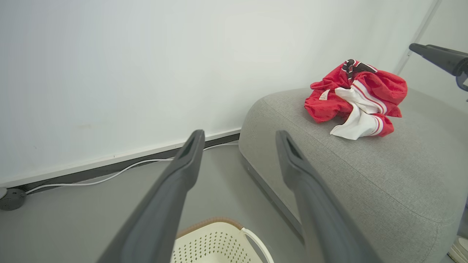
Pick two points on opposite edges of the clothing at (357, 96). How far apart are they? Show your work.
Actual size: about 16.9 cm
Endpoints: (342, 137), (369, 65)
Size in pixels = sqrt((369 - 342)^2 + (137 - 65)^2) = 77 px
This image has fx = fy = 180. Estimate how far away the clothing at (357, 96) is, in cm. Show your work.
Depth = focal length * actual size / size in pixels = 180 * 16.9 / 77 = 39.5 cm
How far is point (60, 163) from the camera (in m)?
0.476
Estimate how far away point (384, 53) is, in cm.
113.6
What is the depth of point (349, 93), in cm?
37.8
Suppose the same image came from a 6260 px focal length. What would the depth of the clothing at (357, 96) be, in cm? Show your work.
Depth = focal length * actual size / size in pixels = 6260 * 16.9 / 77 = 1373.9 cm
